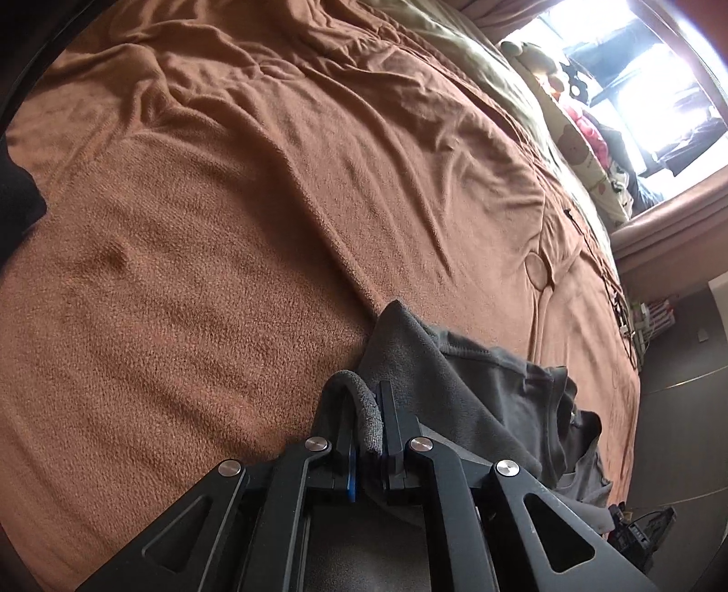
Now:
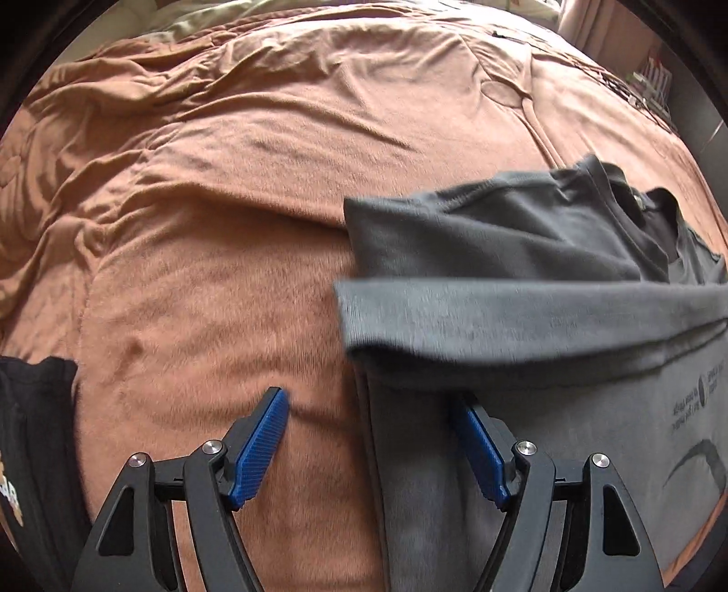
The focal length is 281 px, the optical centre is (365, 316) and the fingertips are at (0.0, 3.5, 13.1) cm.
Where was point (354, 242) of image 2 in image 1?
[376, 338]
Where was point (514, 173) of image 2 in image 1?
[506, 354]
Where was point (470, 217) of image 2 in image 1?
[457, 371]
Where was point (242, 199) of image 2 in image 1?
[312, 210]
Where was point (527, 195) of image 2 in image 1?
[502, 375]
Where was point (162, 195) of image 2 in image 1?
[244, 130]
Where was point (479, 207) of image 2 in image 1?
[466, 363]
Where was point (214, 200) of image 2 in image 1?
[285, 184]
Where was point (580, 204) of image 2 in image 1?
[530, 399]
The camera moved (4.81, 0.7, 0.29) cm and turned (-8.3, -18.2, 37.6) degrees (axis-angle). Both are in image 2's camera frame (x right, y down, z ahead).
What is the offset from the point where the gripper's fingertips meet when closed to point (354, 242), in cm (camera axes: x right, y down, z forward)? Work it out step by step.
In image 1: (376, 338)
Lens distortion: small
Without the rotation = (376, 338) rotated by (8.3, 18.2, -37.6) degrees = (462, 258)
Shift in x = 462 − 354 = 108 px
Pixels from centre = 462 − 365 = 97 px
Depth = (focal length × move right − pixels from centre × move ahead) / shift = (281 × 4.81 − 97 × 0.29) / 108 = (1351.61 − 28.13) / 108 = 1323.48 / 108 = 12.3 cm
Right of the camera = (x − centre x) × depth / focal length = (354 − 365) × 12.3 / 281 = -0.5 cm
Down from the camera = (y − centre y) × depth / focal length = (242 − 316) × 12.3 / 281 = -3.2 cm
Offset = (right, down, depth) − fingertips = (-0.5, -3.2, 12.3) − (0.0, 3.5, 13.1) = (-0.5, -6.7, -0.8) cm
Between the fingers? no
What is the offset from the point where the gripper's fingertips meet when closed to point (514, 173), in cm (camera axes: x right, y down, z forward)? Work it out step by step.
In image 1: (506, 354)
Lens distortion: too large to triangulate
Depth by eye ≈ 14.4 cm
Right of the camera ≈ 9.5 cm
Down from the camera ≈ -9.1 cm
Offset = (right, down, depth) − fingertips = (9.5, -9.1, 14.4) − (0.0, 3.5, 13.1) = (9.5, -12.6, 1.3) cm
Between the fingers? no
